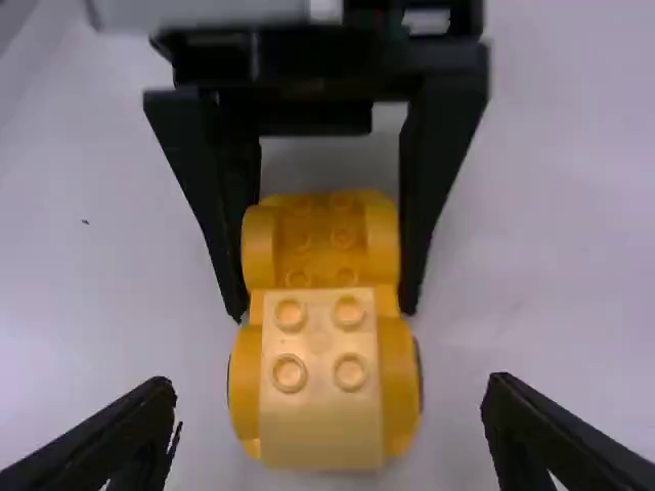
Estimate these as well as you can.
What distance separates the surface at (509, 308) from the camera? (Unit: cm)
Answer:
approx. 15.1 centimetres
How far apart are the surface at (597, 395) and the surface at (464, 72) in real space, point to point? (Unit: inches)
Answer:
approx. 4.5 inches
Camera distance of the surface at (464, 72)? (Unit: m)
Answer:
approx. 0.106 metres
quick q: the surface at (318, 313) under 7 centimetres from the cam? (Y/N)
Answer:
N
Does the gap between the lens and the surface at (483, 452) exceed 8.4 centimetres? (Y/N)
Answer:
Y
